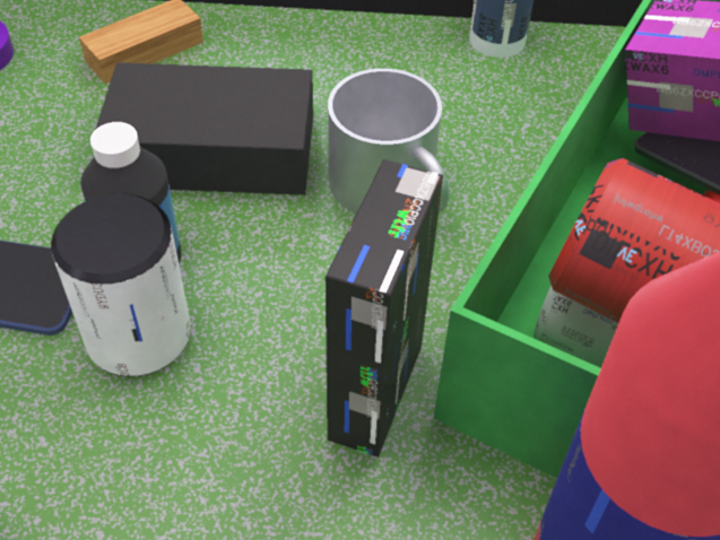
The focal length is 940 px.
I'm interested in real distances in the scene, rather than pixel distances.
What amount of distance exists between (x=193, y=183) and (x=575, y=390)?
36.1 cm

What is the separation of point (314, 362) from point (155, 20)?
38.4cm

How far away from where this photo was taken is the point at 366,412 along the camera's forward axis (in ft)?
1.866

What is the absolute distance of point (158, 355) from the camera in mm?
628

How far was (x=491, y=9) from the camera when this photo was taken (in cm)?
83.3

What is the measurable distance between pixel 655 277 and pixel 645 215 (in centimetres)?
3.4

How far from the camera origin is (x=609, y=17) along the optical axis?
37.71 inches

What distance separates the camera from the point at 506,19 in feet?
2.743

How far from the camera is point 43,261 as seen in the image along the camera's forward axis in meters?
0.693

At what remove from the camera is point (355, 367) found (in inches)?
21.08

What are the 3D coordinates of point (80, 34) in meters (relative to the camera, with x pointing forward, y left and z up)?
(0.879, 0.263, 0.222)

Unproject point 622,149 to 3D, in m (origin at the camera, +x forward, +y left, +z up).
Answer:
(0.789, -0.219, 0.100)

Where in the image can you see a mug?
(381, 119)

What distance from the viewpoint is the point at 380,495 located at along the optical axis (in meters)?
0.590
